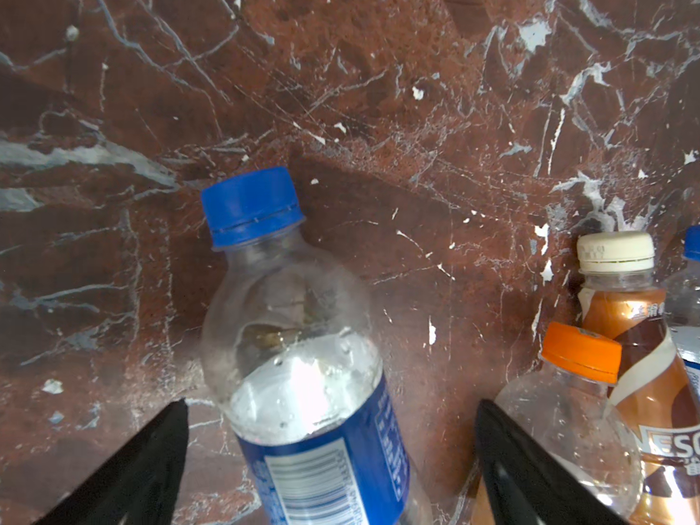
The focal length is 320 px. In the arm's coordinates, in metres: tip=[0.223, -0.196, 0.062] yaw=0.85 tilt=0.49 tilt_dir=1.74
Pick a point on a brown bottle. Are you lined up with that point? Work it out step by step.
Brown bottle: at (622, 299)
Going straight down, the gripper lands at: (327, 423)
Offset right in the image ~ 0.173 m
Offset up in the image ~ 0.012 m
Image right, in the arm's axes = (cos(yaw), sin(yaw)) = (cos(0.85), sin(0.85)) = (0.660, 0.751)
Image up, in the arm's axes = (-sin(yaw), cos(yaw)) = (-0.751, 0.660)
Move = offset right * image right + offset up * image up = 0.173 * (0.660, 0.751) + 0.012 * (-0.751, 0.660) = (0.105, 0.138) m
Goal = tip + move = (0.223, -0.196) + (0.105, 0.138) = (0.328, -0.058) m
Length of the move = sqrt(0.105**2 + 0.138**2) = 0.173 m
Lined up (within 0.02 m)? 0.173 >= 0.02, so no
